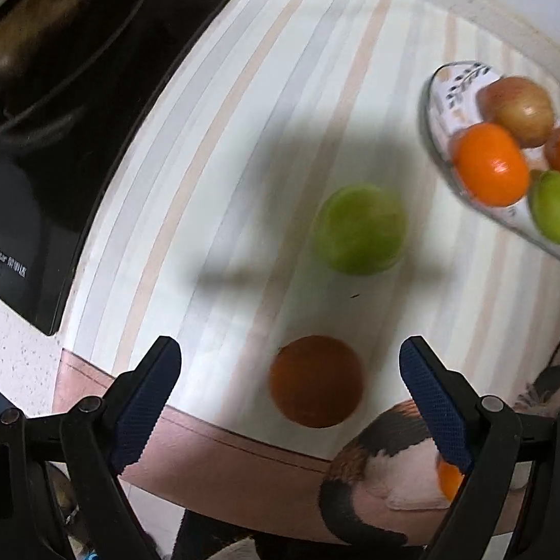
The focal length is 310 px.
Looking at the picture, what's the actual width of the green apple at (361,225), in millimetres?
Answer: 52
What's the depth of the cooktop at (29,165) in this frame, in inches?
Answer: 8.2
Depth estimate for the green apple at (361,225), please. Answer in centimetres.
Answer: 15.6
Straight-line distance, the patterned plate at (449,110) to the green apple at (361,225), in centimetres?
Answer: 16.2
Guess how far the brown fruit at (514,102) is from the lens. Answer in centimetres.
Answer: 17.9
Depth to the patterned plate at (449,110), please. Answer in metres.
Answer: 0.223
